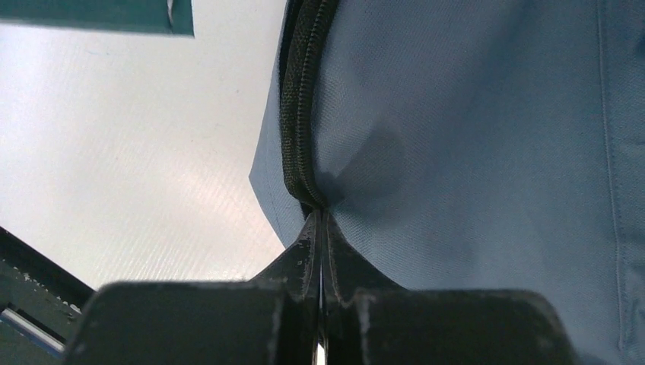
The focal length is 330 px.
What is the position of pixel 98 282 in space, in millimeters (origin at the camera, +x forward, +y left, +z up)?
(300, 210, -92)

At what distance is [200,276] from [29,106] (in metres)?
0.200

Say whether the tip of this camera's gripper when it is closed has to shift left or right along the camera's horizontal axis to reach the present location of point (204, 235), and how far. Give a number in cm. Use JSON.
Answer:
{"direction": "left", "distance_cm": 9.8}

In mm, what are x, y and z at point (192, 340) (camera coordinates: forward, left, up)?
(30, 12, -15)

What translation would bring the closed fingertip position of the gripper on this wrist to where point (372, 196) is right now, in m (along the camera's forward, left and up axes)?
(0.042, -0.029, 0.009)

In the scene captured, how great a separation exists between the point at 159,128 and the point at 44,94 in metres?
0.104

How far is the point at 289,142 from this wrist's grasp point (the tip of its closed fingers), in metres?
0.040

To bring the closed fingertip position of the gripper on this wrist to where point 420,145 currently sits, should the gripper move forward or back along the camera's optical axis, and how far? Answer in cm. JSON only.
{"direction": "forward", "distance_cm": 3.5}

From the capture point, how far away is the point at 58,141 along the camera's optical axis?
0.895ft

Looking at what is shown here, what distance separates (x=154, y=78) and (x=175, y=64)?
0.068 feet

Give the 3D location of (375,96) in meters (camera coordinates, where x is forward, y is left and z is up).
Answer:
(0.176, -0.027, 0.046)

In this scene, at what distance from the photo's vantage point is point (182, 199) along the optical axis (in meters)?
0.266

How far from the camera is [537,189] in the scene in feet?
0.596

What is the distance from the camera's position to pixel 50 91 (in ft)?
0.865

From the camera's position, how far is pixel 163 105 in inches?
9.88

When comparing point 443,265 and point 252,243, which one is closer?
point 443,265

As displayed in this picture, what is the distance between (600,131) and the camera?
0.167 m

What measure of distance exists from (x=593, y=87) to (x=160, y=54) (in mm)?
274

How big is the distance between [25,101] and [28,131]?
2.5 centimetres

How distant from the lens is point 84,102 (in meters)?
0.261

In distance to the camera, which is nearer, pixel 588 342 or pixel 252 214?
pixel 588 342

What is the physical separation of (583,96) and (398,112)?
0.094m

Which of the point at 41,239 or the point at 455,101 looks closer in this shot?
the point at 455,101

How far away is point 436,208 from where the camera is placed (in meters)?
0.194

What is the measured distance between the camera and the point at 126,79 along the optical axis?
0.251 meters
